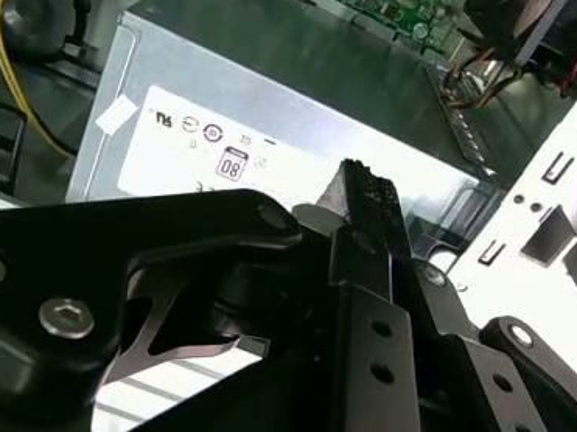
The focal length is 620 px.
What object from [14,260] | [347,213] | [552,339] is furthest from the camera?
[552,339]

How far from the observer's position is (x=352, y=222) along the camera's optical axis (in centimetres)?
13.2

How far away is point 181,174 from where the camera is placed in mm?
224

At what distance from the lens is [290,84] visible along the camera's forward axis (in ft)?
0.687

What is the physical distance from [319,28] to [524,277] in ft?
0.779

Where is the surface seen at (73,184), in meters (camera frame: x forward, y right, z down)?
(0.230, -0.079, -0.012)

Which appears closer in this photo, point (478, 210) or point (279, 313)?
point (279, 313)

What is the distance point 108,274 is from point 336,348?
0.108ft

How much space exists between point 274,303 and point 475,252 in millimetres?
125

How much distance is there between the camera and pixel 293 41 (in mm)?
255

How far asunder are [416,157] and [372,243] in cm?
9.8

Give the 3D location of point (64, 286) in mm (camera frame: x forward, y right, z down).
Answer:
(79, -29, 9)

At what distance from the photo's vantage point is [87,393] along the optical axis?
7.4cm

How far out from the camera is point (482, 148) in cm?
24.8

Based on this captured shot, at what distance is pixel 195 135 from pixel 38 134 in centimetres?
11.2

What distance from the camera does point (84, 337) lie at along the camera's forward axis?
0.073 metres

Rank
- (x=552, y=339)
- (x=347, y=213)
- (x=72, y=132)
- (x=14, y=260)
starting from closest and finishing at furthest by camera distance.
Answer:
(x=14, y=260) → (x=347, y=213) → (x=72, y=132) → (x=552, y=339)

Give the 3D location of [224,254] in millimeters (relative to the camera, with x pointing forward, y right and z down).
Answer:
(105, -11, 6)

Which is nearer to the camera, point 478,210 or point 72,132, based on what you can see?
point 478,210

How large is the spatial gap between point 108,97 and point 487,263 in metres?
0.145

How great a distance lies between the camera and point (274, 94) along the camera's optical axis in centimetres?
20.8

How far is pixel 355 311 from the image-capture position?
0.299 ft

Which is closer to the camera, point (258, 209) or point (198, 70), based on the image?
point (258, 209)
